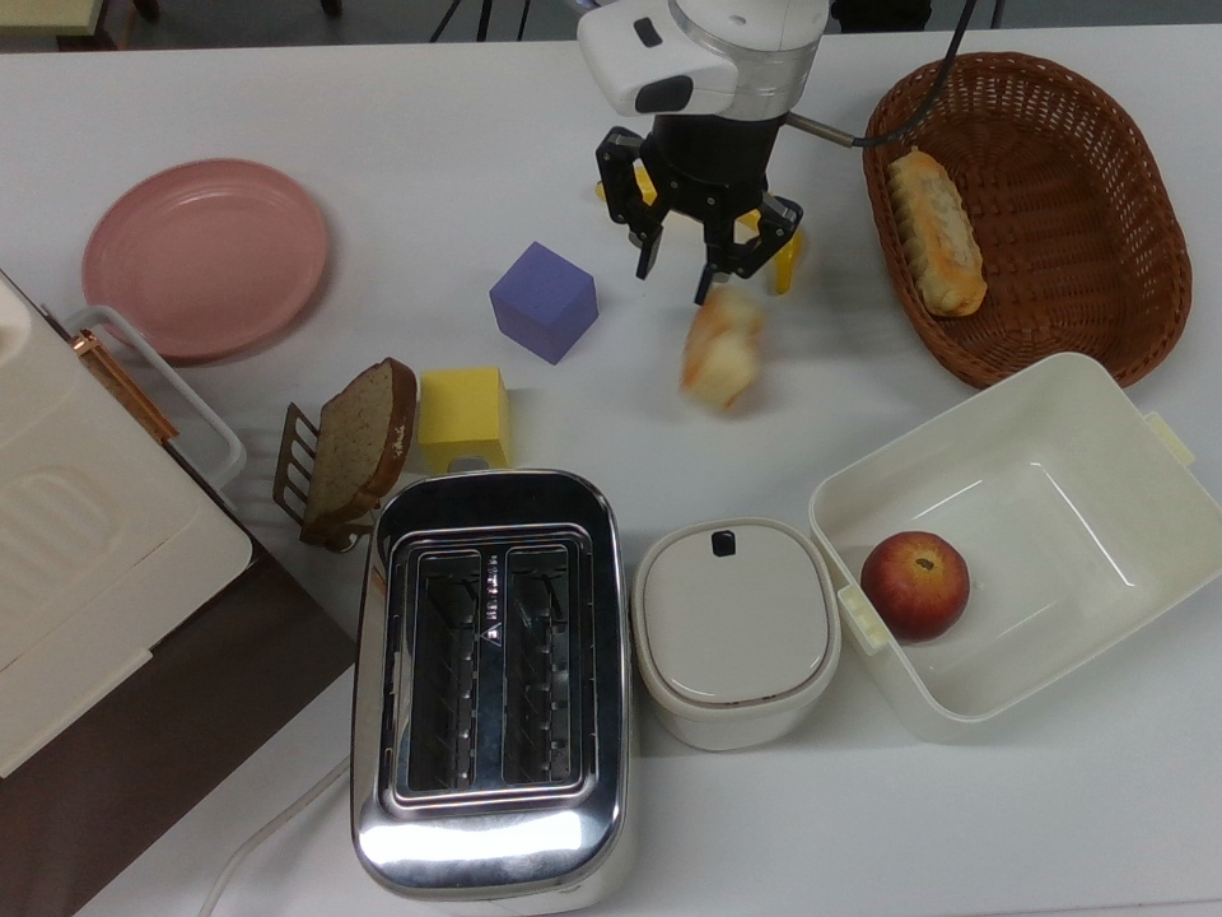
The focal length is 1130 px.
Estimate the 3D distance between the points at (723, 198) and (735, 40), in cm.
13.5
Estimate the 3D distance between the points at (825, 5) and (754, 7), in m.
0.047
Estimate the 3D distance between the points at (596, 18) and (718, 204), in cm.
14.2
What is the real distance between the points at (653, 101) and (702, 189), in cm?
11.3
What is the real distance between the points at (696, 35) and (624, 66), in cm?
4.3
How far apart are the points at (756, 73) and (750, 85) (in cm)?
0.9
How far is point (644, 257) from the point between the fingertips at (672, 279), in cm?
3.1
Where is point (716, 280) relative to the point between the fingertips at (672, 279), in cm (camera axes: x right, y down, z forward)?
3.1, 0.5, -2.3
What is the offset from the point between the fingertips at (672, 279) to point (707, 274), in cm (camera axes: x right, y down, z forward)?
2.5, 0.1, -3.1
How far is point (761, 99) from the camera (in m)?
0.632
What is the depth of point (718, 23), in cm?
59.5
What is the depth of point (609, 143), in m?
0.724
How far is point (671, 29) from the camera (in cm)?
61.1
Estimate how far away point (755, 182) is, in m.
0.708
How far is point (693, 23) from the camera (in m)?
0.604
